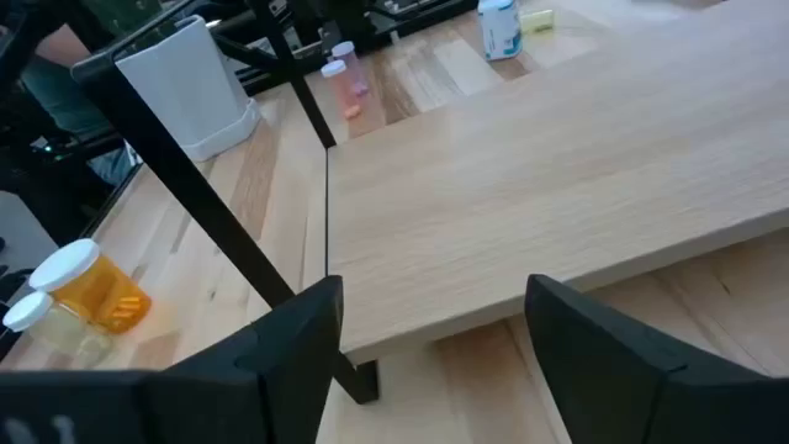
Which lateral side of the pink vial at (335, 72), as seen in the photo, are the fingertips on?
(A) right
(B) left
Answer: A
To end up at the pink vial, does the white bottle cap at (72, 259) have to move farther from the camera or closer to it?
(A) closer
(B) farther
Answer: B
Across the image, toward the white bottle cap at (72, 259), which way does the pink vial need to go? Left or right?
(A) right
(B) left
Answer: B
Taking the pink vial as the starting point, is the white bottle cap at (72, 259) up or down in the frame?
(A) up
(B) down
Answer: B
